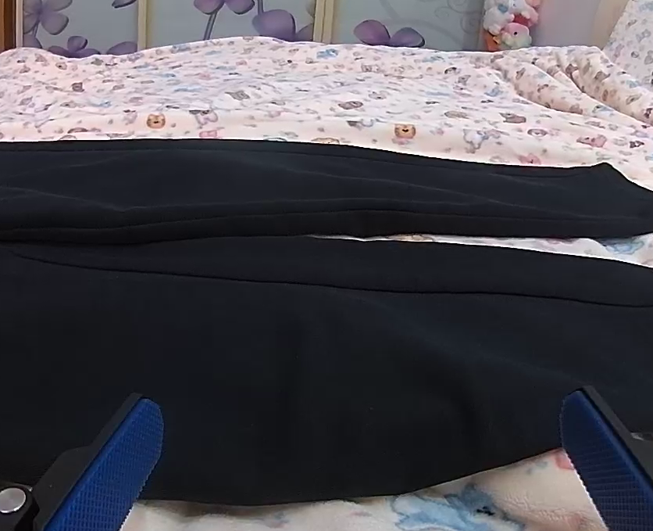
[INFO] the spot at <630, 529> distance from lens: 7 centimeters.
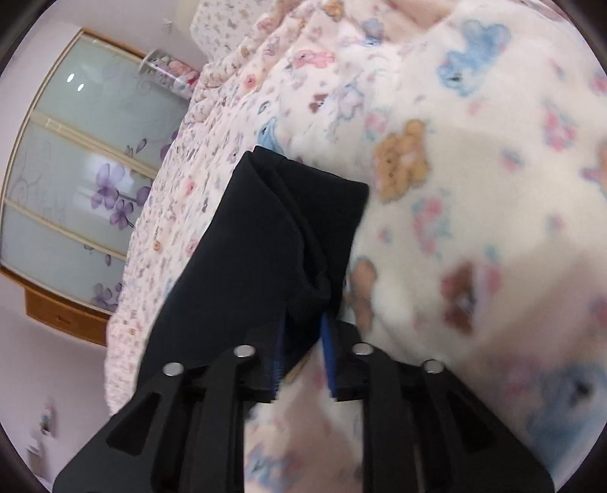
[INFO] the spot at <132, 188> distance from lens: 162 centimeters.
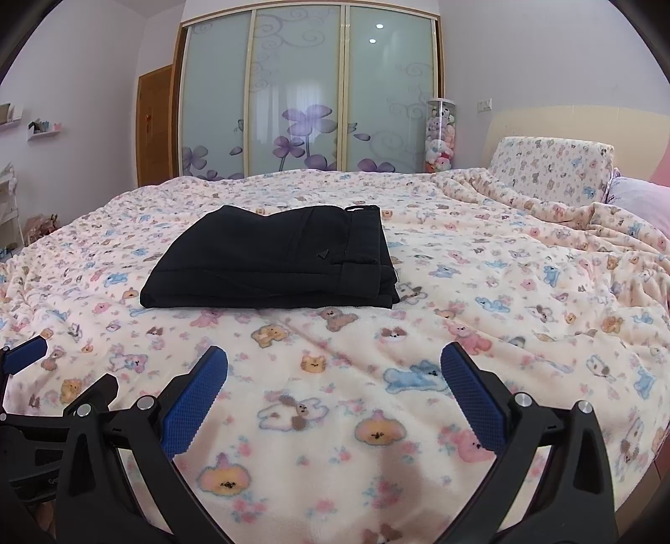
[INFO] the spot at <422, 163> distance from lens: 209 centimeters.
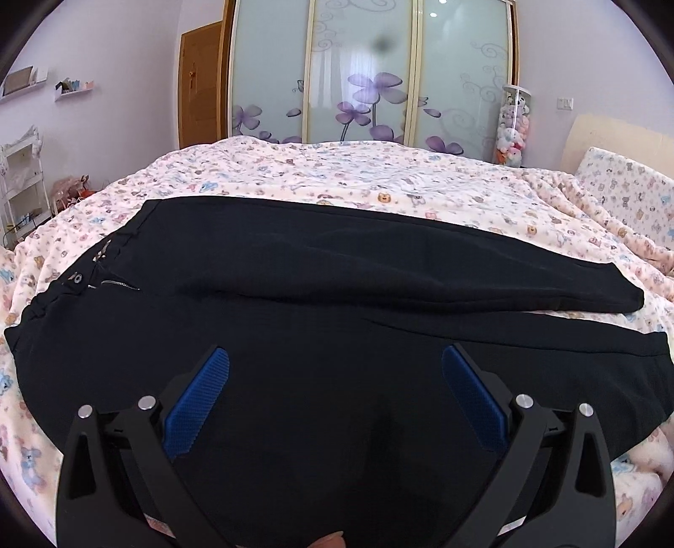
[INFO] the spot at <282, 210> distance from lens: 37 centimeters.
